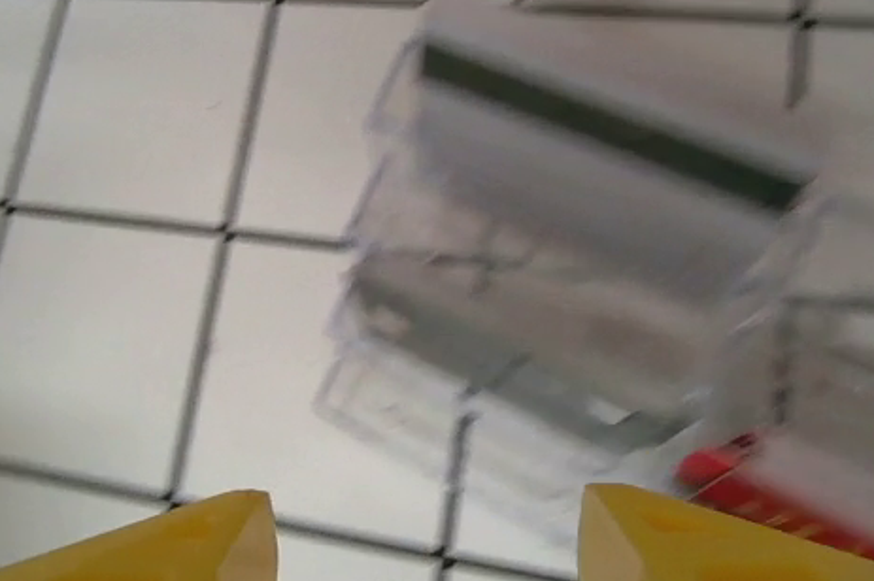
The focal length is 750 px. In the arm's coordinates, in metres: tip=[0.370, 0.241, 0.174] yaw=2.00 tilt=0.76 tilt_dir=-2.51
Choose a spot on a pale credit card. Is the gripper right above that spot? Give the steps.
Pale credit card: pixel (601, 159)
Where the gripper would land: (517, 487)
Gap right in the image ≈ 0.028 m
Gap up in the image ≈ 0.069 m
Image right, in the arm's axes = (cos(yaw), sin(yaw)) = (cos(2.00), sin(2.00)) = (-0.416, 0.909)
Image up, in the arm's axes = (-sin(yaw), cos(yaw)) = (-0.909, -0.416)
Move = gap right × image right + gap up × image up = 0.028 × (-0.416, 0.909) + 0.069 × (-0.909, -0.416) = (-0.074, -0.003) m
Goal = tip + move = (0.370, 0.241) + (-0.074, -0.003) = (0.296, 0.238) m
Length of the move = √((-0.074)² + (-0.003)²) = 0.074 m
Lined up (within 0.02 m)? 0.074 ≥ 0.02, so no
